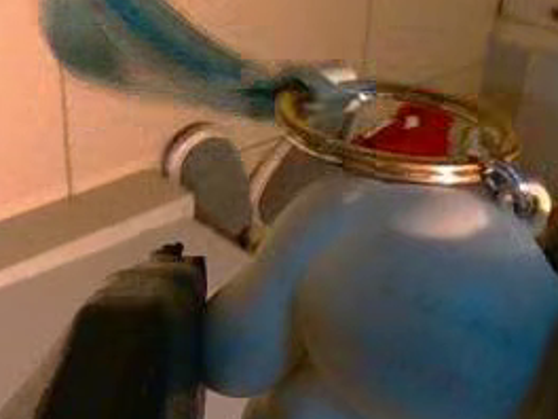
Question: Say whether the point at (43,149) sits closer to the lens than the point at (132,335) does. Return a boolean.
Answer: false

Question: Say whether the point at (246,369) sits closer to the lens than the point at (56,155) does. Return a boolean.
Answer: true

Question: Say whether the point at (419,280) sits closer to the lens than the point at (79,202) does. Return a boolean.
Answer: true

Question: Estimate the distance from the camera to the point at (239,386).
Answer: 3.6 in

